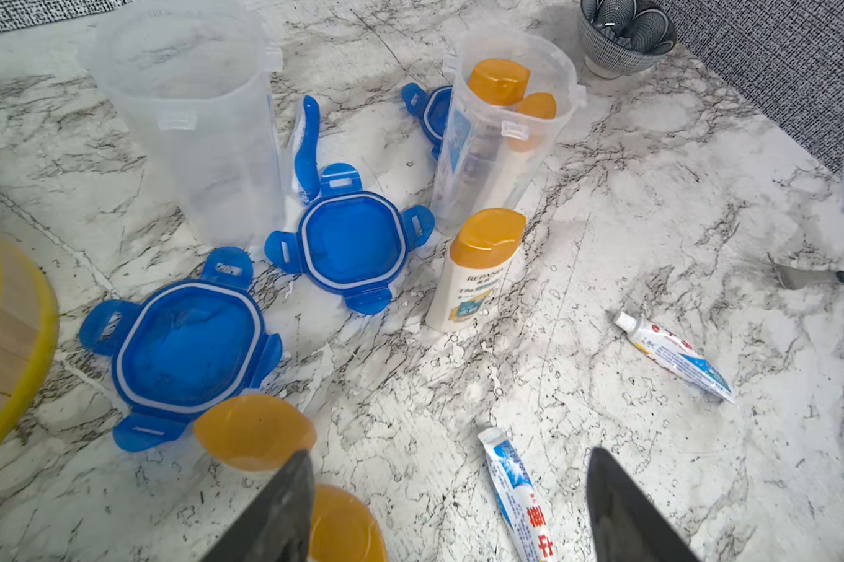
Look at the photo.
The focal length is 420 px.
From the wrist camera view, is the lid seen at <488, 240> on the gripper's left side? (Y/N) N
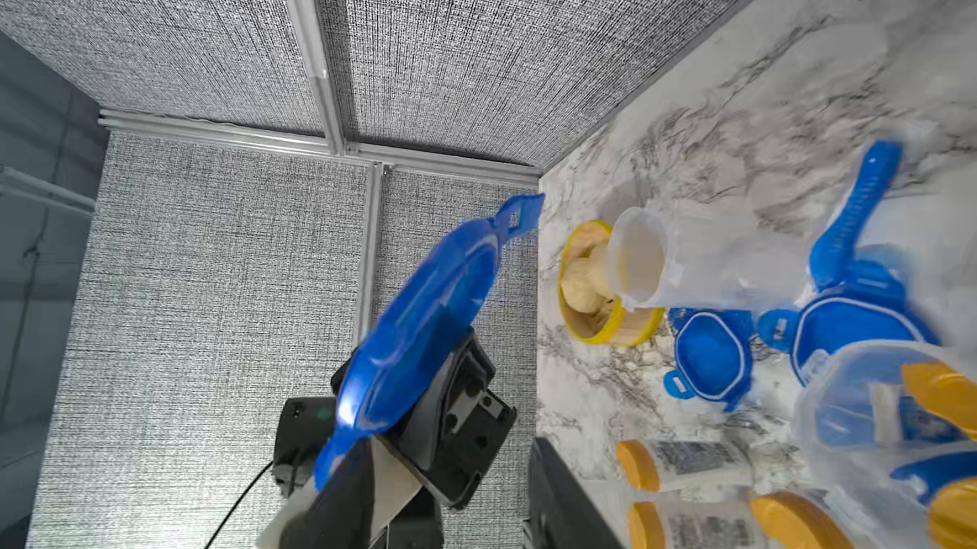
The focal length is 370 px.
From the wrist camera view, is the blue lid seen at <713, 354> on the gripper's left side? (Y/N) N
